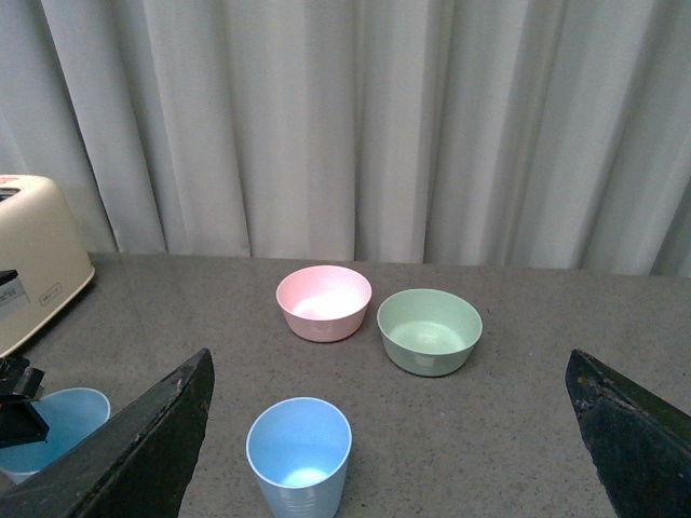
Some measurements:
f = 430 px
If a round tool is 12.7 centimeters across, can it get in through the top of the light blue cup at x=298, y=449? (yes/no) no
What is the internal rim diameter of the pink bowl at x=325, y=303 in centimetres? about 11.4 centimeters
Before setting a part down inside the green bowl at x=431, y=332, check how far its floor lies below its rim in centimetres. about 4.5 centimeters
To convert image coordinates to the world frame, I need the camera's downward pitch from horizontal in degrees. about 29 degrees
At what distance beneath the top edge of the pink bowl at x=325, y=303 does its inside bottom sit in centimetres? about 4.4 centimeters
